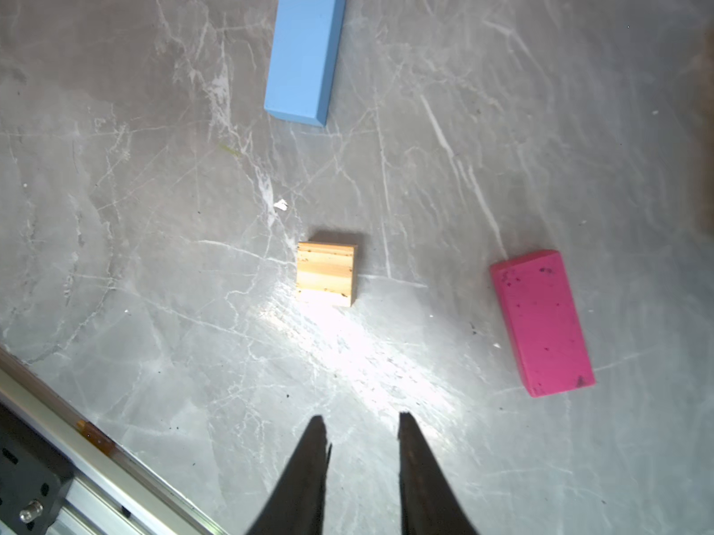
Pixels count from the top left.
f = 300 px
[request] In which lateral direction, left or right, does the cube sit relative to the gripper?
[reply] left
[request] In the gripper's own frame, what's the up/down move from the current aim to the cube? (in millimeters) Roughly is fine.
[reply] 14 up
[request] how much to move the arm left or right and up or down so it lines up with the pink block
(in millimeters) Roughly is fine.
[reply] 81 right / 3 up
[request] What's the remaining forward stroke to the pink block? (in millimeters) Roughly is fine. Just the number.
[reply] 49
